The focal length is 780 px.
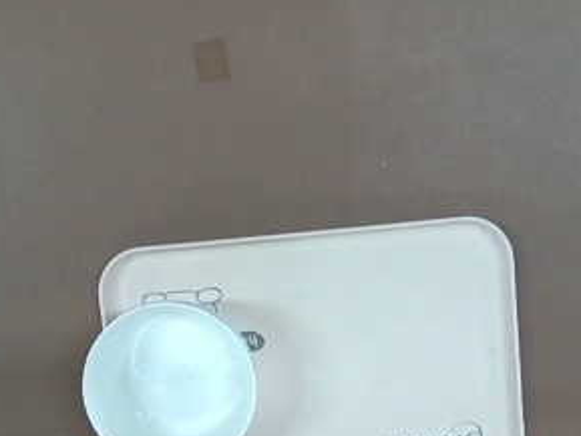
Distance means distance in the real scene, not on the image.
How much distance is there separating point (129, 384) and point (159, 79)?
22.2cm

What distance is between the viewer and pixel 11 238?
0.580m

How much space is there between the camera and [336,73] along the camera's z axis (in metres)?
0.575

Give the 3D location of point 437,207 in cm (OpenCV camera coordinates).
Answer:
(10.8, -0.6, 57.6)

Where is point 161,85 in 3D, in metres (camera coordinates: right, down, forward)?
(-0.092, -0.094, 0.577)

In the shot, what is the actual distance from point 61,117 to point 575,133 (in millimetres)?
374

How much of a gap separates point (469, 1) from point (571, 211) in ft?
0.556

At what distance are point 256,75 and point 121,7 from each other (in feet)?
0.351

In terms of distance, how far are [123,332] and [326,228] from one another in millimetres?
164

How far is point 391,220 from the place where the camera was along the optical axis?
57.7cm

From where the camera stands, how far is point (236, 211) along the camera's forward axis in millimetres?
578

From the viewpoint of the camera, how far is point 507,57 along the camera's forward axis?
1.883 feet

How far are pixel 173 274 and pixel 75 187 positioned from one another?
0.095 metres

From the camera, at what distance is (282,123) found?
57.6cm

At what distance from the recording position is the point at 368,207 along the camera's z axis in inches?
22.71

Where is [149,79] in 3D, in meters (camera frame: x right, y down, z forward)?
(-0.101, -0.098, 0.577)

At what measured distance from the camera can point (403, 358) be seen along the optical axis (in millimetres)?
576

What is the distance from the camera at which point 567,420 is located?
1.894ft
